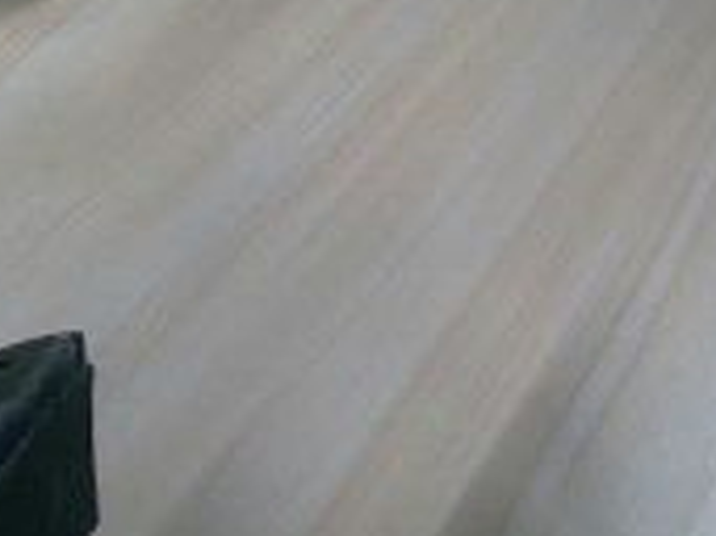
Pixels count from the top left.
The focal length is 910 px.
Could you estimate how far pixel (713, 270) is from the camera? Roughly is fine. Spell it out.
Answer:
Fifteen centimetres
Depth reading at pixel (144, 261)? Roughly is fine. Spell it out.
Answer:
Fourteen centimetres
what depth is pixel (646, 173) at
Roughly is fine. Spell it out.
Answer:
Sixteen centimetres
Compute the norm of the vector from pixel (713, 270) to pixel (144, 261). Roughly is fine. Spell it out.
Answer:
Nine centimetres
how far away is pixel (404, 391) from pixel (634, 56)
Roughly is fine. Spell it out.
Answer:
Eight centimetres
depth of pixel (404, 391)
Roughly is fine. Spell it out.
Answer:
Fourteen centimetres
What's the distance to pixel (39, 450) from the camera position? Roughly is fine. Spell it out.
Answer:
Eight centimetres
